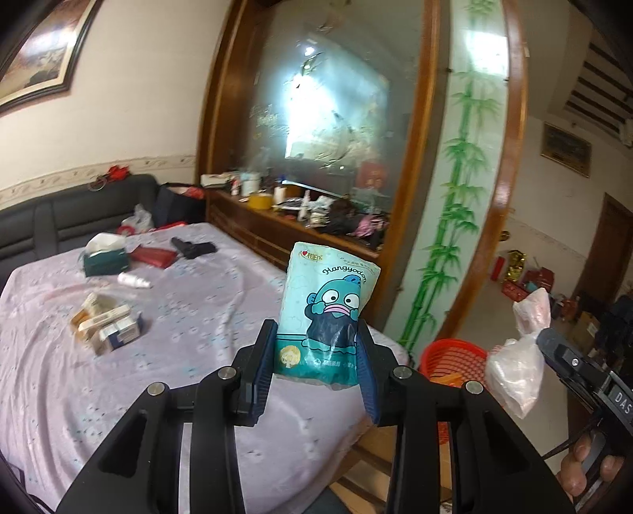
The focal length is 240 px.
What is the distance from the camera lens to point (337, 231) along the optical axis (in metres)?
0.779

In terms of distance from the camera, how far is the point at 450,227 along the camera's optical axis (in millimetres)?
659

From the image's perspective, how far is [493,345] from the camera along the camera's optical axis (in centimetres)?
169.7

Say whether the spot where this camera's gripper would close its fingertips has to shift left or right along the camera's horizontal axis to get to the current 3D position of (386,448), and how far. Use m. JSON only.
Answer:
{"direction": "right", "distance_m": 0.169}

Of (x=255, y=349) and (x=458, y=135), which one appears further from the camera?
(x=458, y=135)

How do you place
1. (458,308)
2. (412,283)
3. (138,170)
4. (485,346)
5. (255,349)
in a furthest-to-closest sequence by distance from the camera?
(485,346)
(138,170)
(412,283)
(458,308)
(255,349)

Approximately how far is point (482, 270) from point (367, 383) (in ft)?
1.878

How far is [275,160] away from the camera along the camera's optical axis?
1120 mm

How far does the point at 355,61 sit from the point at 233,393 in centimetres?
106.0

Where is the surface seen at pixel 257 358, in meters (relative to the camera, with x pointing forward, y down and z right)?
(0.086, 0.036, -0.022)

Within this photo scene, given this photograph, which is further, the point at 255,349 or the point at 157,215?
the point at 157,215

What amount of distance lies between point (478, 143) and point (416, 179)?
25.1cm

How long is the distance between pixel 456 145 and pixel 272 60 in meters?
1.098

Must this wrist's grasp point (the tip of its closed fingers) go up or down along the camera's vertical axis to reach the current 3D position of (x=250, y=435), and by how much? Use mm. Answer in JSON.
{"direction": "down", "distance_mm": 196}

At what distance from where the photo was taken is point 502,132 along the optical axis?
18.19 inches

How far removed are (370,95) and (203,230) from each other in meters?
0.816

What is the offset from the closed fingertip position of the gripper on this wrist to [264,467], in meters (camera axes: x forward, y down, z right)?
(0.087, 0.218, -0.062)

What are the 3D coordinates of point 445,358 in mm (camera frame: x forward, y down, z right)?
(458, 212, 291)

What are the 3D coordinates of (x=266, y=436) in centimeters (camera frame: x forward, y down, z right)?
(26.1, 23.2, -6.6)

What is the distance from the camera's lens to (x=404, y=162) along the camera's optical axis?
22.72 inches

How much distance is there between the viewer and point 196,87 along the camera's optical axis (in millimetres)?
1374

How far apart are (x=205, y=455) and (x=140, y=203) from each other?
1732 millimetres

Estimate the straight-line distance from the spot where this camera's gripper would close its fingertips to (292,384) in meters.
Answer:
0.279

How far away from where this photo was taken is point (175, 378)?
311 millimetres

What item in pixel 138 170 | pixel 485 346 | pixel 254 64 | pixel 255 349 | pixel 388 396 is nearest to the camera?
pixel 388 396

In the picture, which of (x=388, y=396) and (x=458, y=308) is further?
(x=458, y=308)

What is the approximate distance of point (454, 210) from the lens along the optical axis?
638 millimetres
